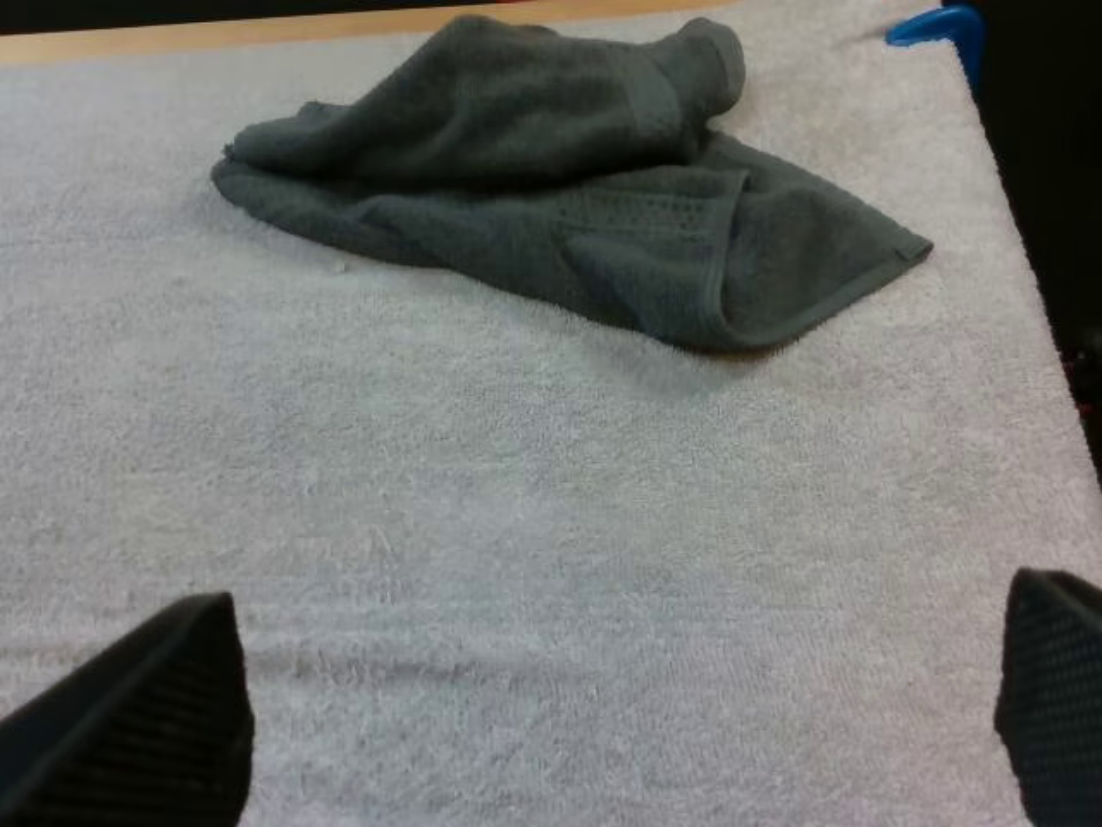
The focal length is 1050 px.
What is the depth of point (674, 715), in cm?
35.0
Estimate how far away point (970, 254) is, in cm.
47.4
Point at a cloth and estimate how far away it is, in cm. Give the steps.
Pixel: (548, 164)
Edges: (373, 91), (927, 249)
Size in pixels = sqrt((927 - 373)**2 + (249 - 91)**2) = 576 px
Actual size ~ 27.1 cm
Distance from the camera = focal length * actual size / size in pixels = 1050 * 27.1 / 576 = 49.4 cm
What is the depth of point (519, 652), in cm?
37.1
